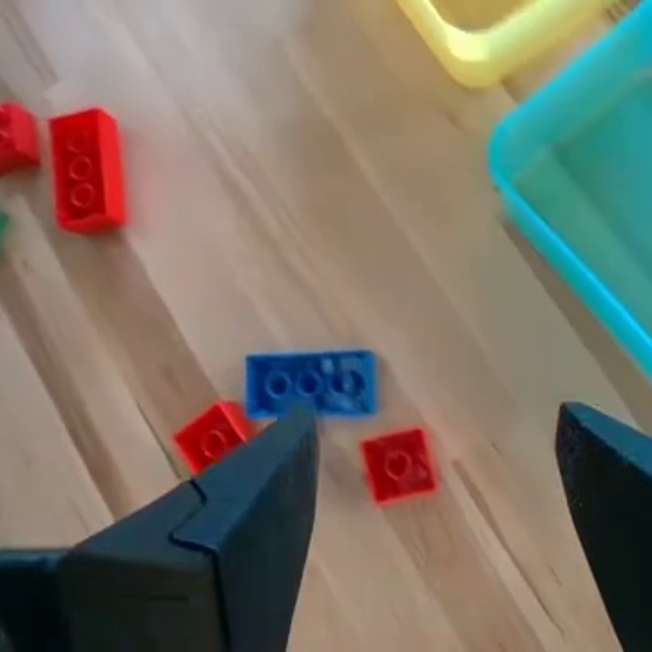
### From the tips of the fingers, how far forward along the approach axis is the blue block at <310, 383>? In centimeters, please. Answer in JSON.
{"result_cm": 17.9}

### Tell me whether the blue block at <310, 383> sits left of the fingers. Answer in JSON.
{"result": true}

